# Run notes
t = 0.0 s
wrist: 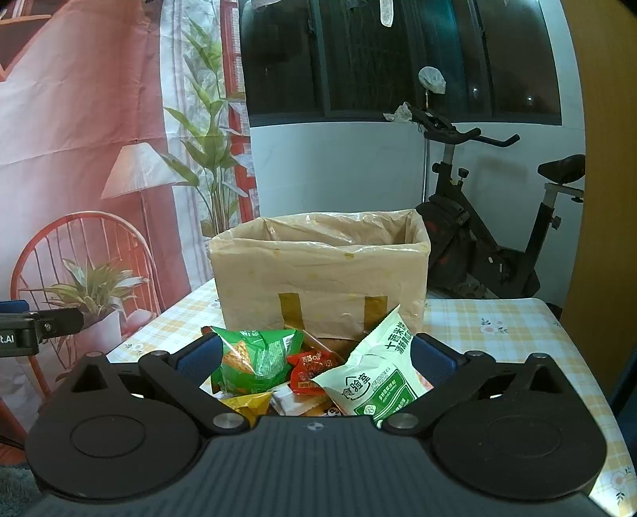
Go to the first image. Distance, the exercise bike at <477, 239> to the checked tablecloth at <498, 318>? About 33.8 inches
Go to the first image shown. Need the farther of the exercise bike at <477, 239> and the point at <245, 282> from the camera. The exercise bike at <477, 239>
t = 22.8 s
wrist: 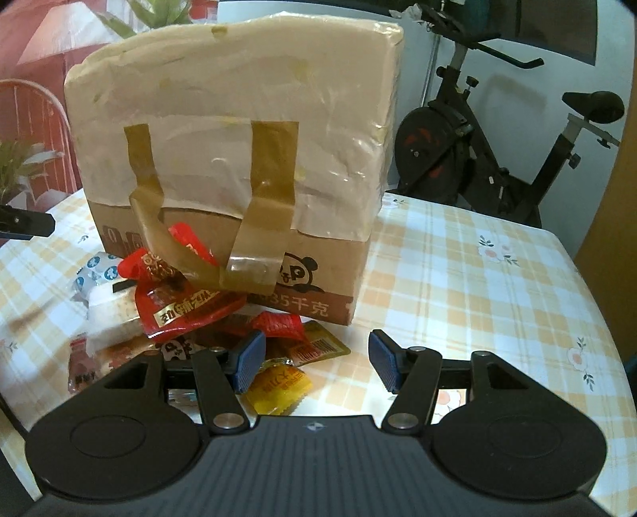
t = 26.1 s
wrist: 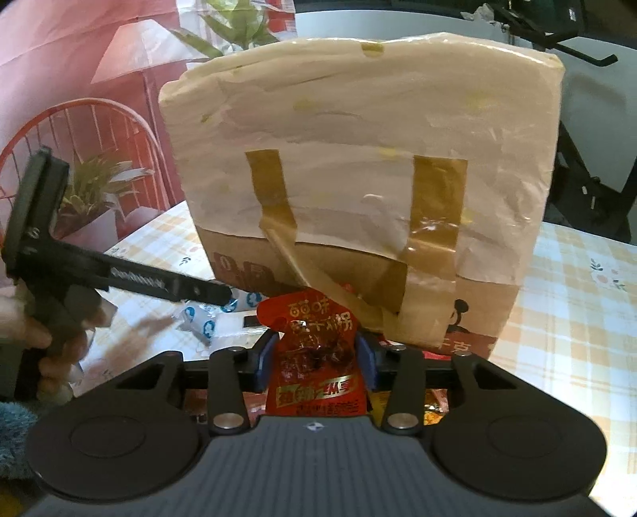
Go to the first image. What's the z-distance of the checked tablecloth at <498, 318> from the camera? About 20.9 inches
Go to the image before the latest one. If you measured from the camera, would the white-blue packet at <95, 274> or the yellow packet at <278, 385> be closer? The yellow packet
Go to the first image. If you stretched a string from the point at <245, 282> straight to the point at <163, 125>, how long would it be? About 22.4 inches
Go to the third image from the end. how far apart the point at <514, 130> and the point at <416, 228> About 50.3 inches
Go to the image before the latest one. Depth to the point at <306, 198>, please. About 6.9 inches
